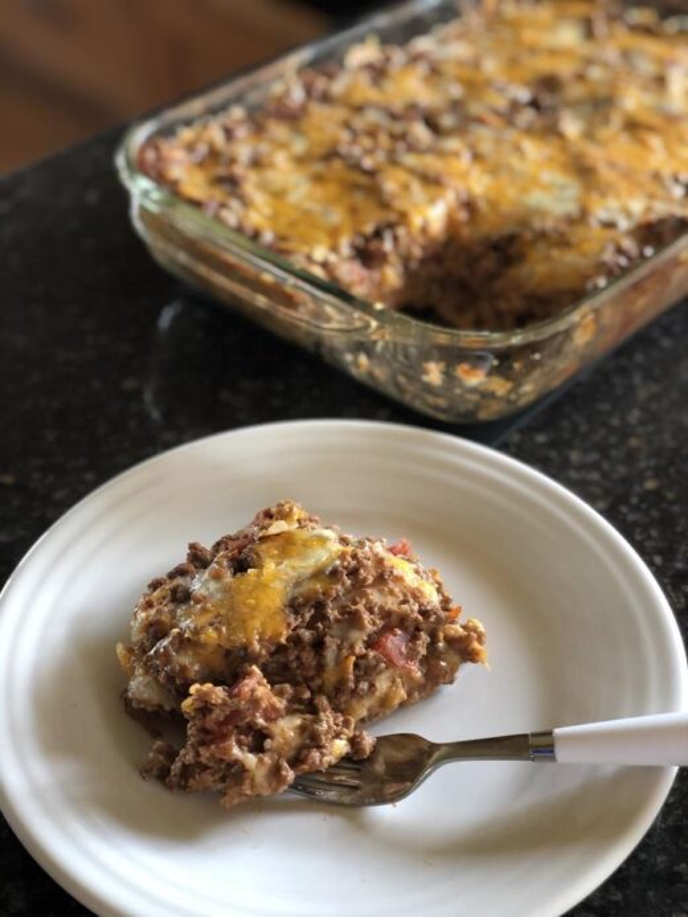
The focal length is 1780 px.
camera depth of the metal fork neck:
640 millimeters
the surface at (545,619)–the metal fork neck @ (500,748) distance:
86 millimeters
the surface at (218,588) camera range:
657 millimeters
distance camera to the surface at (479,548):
743 millimeters
